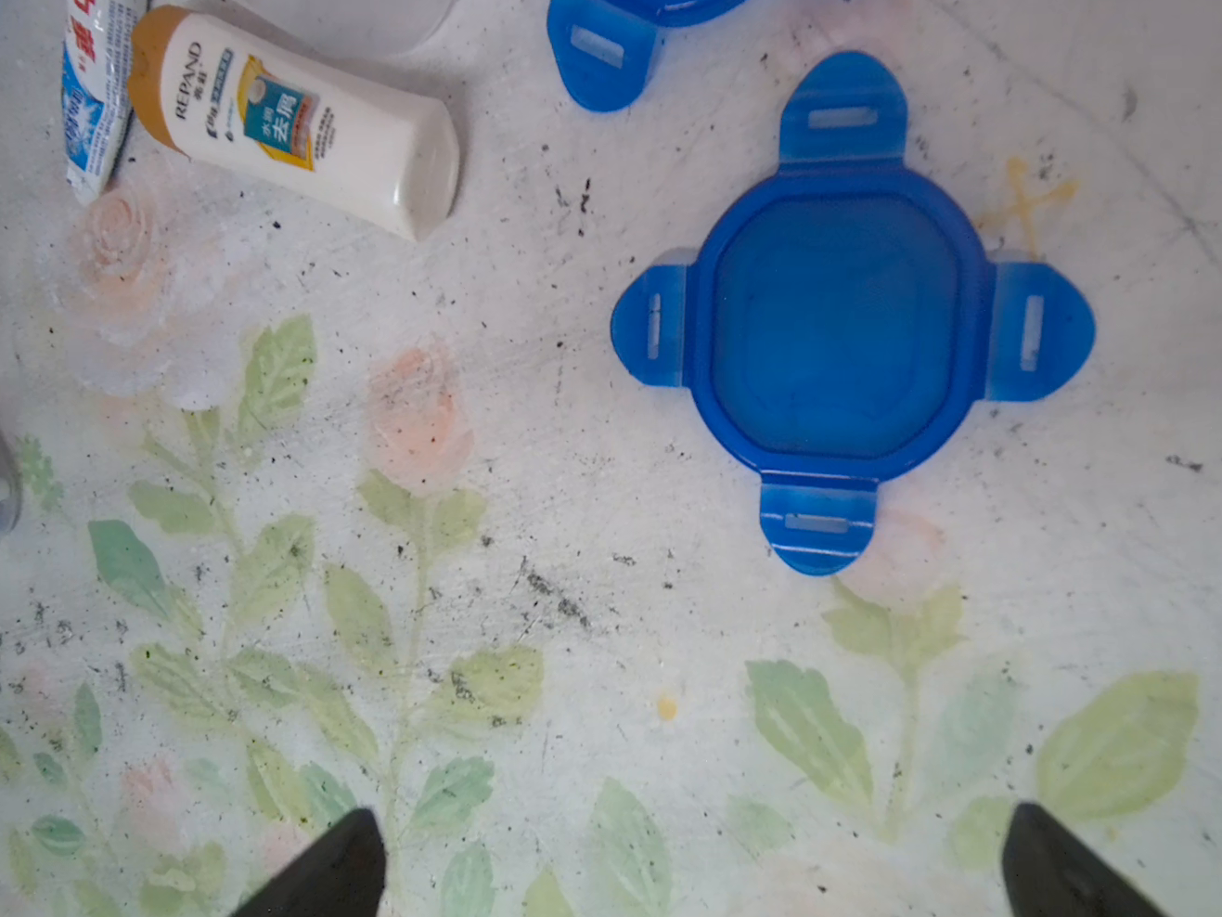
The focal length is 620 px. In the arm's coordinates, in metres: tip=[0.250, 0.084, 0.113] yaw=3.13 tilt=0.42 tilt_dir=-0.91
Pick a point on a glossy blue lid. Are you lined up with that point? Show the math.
Glossy blue lid: pixel (847, 328)
Going straight down, the gripper lands at: (786, 601)
Error right in the image ≈ 0.016 m
Error up in the image ≈ 0.078 m
Image right, in the arm's axes = (cos(yaw), sin(yaw)) = (cos(3.13), sin(3.13)) = (-1.000, 0.012)
Image up, in the arm's axes = (-sin(yaw), cos(yaw)) = (-0.012, -1.000)
Move = error right × image right + error up × image up = 0.016 × (-1.000, 0.012) + 0.078 × (-0.012, -1.000) = (-0.017, -0.078) m
Goal = tip + move = (0.250, 0.084) + (-0.017, -0.078) = (0.233, 0.006) m
Distance to move = √((-0.017)² + (-0.078)²) = 0.080 m
Lined up (within 0.02 m)? 0.080 ≥ 0.02, so no
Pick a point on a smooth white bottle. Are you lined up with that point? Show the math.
Smooth white bottle: pixel (300, 123)
Going straight down, the gripper lands at: (786, 601)
Error right in the image ≈ -0.148 m
Error up in the image ≈ 0.135 m
Image right, in the arm's axes = (cos(yaw), sin(yaw)) = (cos(3.13), sin(3.13)) = (-1.000, 0.012)
Image up, in the arm's axes = (-sin(yaw), cos(yaw)) = (-0.012, -1.000)
Move = error right × image right + error up × image up = -0.148 × (-1.000, 0.012) + 0.135 × (-0.012, -1.000) = (0.146, -0.137) m
Goal = tip + move = (0.250, 0.084) + (0.146, -0.137) = (0.396, -0.053) m
Distance to move = √(0.146² + (-0.137)²) = 0.200 m
Lined up (within 0.02 m)? 0.200 ≥ 0.02, so no
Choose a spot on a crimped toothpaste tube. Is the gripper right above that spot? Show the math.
Crimped toothpaste tube: pixel (96, 49)
Going straight down, the gripper lands at: (786, 601)
Error right in the image ≈ -0.252 m
Error up in the image ≈ 0.174 m
Image right, in the arm's axes = (cos(yaw), sin(yaw)) = (cos(3.13), sin(3.13)) = (-1.000, 0.012)
Image up, in the arm's axes = (-sin(yaw), cos(yaw)) = (-0.012, -1.000)
Move = error right × image right + error up × image up = -0.252 × (-1.000, 0.012) + 0.174 × (-0.012, -1.000) = (0.250, -0.177) m
Goal = tip + move = (0.250, 0.084) + (0.250, -0.177) = (0.500, -0.093) m
Distance to move = √(0.250² + (-0.177)²) = 0.306 m
Lined up (within 0.02 m)? 0.306 ≥ 0.02, so no
